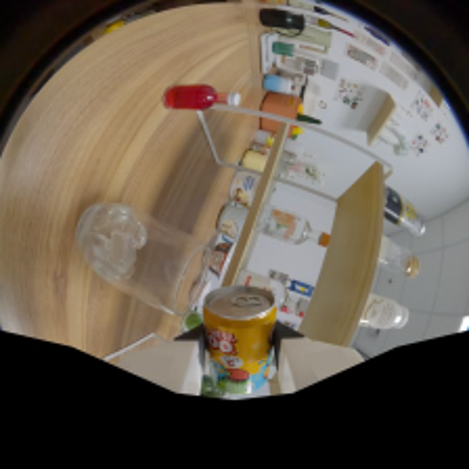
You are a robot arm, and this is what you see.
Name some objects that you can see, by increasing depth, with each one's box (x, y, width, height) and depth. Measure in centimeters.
1. clear glass cup: [75, 203, 136, 113], 11.1 cm
2. red bottle: [163, 84, 78, 27], 16.5 cm
3. clear glass bottle: [255, 205, 76, 42], 21.2 cm
4. terracotta pot: [260, 92, 42, 40], 57.3 cm
5. yellow cup: [241, 151, 27, 21], 63.8 cm

